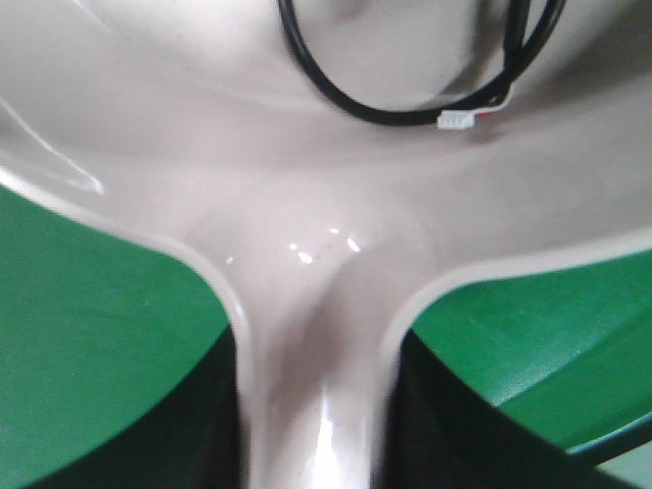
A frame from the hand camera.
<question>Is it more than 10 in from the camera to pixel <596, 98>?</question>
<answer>No.</answer>
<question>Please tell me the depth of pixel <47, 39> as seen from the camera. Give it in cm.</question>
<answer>10.6</answer>
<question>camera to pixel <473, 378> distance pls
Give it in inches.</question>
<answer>8.7</answer>
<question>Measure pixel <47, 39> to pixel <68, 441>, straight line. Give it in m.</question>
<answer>0.296</answer>
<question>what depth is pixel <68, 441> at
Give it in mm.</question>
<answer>322</answer>
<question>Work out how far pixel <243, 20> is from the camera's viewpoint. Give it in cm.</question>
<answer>14.7</answer>
